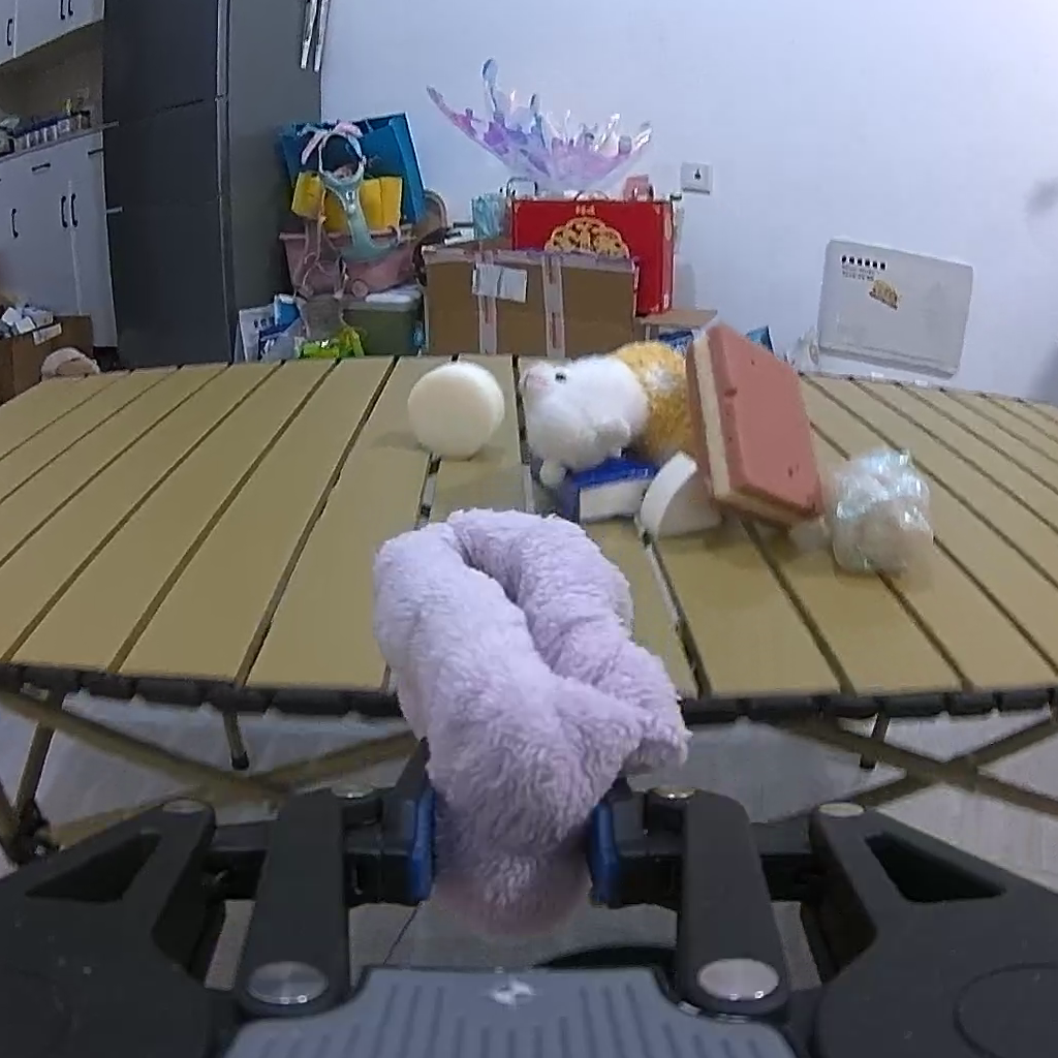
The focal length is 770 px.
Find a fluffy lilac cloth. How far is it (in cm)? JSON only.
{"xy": [522, 661], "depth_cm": 12.1}
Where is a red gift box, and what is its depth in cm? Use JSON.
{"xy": [594, 237], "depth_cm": 173.9}
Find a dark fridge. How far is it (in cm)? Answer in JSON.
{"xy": [208, 127], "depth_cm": 182.5}
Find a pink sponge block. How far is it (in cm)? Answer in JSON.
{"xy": [758, 425], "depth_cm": 38.1}
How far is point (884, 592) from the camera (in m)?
0.357
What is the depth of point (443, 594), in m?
0.133
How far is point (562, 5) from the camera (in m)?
1.859
